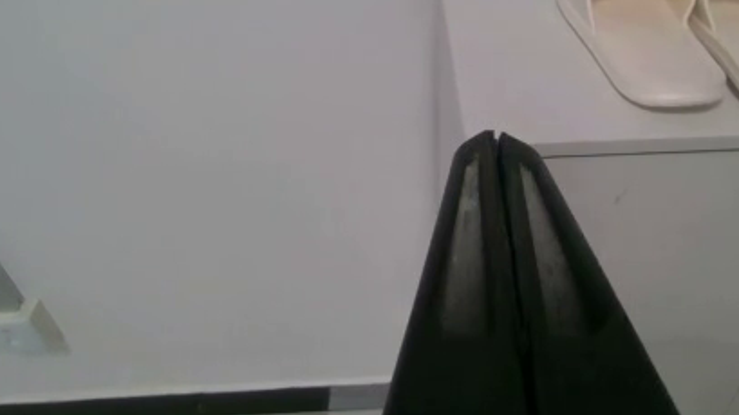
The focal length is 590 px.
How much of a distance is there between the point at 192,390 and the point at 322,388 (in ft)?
0.60

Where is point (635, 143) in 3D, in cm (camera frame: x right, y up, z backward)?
(14.0, 3.3, -29.3)

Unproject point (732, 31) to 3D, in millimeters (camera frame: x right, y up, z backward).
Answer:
(234, 113, -347)

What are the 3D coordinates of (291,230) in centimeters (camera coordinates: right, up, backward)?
(-8.6, -2.5, -69.2)

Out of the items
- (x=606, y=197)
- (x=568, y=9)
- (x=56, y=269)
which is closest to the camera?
(x=606, y=197)

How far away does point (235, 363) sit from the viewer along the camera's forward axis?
856mm

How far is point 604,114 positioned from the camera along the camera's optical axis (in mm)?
309

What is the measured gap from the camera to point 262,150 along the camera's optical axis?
0.62m

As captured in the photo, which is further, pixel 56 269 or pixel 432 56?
pixel 56 269

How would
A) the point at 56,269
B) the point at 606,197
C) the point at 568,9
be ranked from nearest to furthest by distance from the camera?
the point at 606,197, the point at 568,9, the point at 56,269

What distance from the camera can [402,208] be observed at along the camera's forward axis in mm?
666

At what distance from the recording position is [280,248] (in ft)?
2.33

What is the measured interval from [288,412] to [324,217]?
1.274 ft

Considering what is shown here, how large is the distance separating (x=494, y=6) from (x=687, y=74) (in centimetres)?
15.6

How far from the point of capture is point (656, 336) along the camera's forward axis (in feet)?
1.34

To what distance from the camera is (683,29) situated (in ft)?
1.16

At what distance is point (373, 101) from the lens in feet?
1.91

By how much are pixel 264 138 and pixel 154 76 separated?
0.11 m

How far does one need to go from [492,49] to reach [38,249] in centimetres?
58.7

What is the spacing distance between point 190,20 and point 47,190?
10.31 inches

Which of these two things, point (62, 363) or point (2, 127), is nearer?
point (2, 127)

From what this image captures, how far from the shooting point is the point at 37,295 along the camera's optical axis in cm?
76.6

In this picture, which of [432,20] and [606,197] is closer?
[606,197]
